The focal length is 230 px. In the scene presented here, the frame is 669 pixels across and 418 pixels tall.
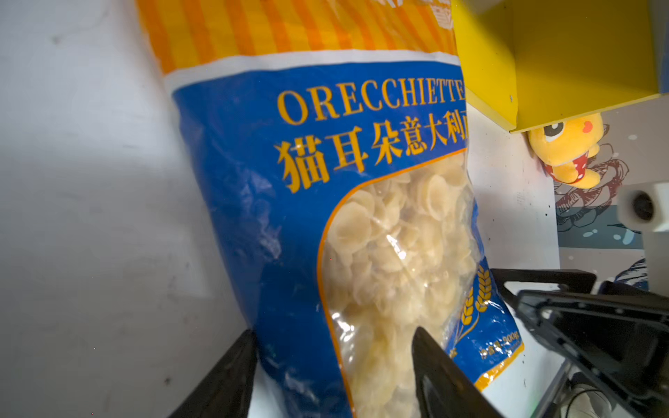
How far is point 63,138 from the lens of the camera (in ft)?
0.23

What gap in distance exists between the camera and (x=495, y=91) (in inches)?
11.43

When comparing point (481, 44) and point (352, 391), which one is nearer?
point (352, 391)

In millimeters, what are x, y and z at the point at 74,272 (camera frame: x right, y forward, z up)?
(-81, 73, -20)

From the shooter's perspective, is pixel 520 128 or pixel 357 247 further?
pixel 520 128

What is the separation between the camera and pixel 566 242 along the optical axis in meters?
0.55

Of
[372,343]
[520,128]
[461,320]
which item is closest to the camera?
[372,343]

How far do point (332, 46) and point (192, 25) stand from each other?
0.05m

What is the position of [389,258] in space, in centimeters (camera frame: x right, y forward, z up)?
(2.5, 10.3, -2.2)

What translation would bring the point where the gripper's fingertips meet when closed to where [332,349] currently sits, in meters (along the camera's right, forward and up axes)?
(0.001, -0.005, -0.001)

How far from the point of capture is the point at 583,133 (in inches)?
13.45

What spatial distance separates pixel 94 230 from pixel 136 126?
0.04 m

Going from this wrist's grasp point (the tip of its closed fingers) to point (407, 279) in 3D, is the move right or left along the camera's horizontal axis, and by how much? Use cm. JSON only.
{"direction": "right", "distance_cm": 3.6}

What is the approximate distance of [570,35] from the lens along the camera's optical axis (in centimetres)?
29.9

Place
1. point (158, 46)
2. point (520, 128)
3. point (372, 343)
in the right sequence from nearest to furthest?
point (158, 46), point (372, 343), point (520, 128)

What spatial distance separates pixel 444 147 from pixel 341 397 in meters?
0.12

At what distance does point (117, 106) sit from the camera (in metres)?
0.08

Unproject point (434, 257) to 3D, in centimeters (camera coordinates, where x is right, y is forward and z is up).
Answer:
(5.2, 12.1, -2.6)

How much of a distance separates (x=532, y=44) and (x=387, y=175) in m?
0.40

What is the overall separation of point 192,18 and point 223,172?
45mm

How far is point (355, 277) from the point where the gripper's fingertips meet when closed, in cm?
2.5

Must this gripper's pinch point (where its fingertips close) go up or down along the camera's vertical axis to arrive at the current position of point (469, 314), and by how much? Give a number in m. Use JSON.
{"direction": "down", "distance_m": 0.023}

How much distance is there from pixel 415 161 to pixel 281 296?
3.19 inches

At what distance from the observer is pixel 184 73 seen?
0.07 meters

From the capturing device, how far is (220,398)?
0.07 meters

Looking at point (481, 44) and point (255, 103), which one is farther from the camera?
point (481, 44)

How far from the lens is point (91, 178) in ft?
0.25
